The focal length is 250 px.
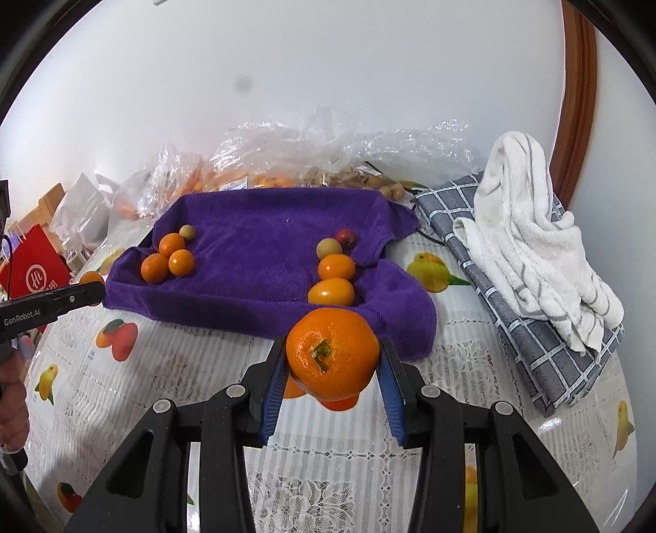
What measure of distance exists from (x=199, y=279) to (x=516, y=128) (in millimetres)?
589

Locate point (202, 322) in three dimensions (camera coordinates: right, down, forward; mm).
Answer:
(-128, 42, 222)

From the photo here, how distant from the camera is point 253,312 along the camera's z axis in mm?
205

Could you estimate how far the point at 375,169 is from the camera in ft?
1.223

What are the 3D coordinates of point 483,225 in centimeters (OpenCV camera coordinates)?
(17.0, -6.1, 24.5)

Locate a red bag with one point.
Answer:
(35, 271)

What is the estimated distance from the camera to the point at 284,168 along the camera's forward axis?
0.377 meters

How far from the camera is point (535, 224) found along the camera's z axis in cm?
18.6

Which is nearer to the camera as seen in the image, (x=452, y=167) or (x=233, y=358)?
(x=233, y=358)

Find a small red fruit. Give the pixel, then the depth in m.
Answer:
(345, 237), 0.284 m

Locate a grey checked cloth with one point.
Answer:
[545, 361]

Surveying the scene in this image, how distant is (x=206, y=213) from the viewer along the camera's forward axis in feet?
1.174

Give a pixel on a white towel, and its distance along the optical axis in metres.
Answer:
(529, 230), 0.190 metres

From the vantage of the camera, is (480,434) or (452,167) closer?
(480,434)

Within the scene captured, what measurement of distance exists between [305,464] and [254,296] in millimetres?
167

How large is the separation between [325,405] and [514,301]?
0.198 meters

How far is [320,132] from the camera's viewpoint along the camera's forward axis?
343mm

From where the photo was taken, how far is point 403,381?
3.21 inches

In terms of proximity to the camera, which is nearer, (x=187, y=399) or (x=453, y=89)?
(x=187, y=399)

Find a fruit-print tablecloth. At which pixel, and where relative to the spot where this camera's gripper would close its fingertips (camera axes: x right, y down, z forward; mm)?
[172,361], offset (-158, 44, 72)

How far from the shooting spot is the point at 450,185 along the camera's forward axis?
31.9cm

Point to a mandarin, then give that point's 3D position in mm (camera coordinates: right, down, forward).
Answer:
(334, 369), at (1, 35, 95)

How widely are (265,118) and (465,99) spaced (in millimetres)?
356
